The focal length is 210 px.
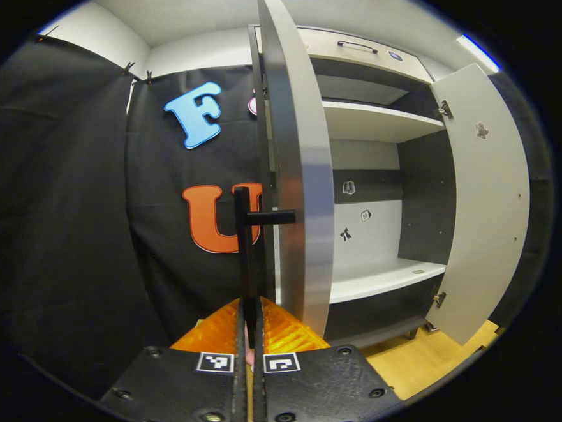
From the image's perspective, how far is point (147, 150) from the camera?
685 millimetres

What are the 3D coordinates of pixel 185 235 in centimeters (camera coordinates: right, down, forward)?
(-37.8, 11.4, 74.2)

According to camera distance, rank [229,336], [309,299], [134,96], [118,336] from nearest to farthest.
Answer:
[229,336], [309,299], [118,336], [134,96]

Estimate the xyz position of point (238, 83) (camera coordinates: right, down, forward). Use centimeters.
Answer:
(-16.8, -66.3, 74.7)

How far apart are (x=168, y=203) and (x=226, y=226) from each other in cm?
26.0

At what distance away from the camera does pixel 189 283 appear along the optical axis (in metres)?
0.755

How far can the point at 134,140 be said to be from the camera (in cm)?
66.3

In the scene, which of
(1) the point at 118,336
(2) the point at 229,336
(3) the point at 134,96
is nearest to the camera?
(2) the point at 229,336

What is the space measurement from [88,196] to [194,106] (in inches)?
23.65

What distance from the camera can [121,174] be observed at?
623mm

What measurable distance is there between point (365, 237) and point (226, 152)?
0.627 meters

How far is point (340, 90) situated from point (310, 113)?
0.578 m

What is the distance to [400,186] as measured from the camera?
630 millimetres

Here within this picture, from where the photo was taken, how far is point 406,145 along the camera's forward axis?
1.838 feet

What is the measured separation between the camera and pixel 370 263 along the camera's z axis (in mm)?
641

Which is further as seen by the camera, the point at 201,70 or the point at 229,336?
the point at 201,70

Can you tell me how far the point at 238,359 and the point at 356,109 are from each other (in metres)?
0.446

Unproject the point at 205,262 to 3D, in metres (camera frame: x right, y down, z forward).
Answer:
(-0.301, 0.241, 0.763)

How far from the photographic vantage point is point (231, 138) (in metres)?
0.757

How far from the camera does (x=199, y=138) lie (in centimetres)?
73.2

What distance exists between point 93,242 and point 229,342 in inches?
28.86

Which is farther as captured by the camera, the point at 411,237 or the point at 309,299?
the point at 411,237

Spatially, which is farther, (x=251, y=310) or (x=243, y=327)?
(x=251, y=310)
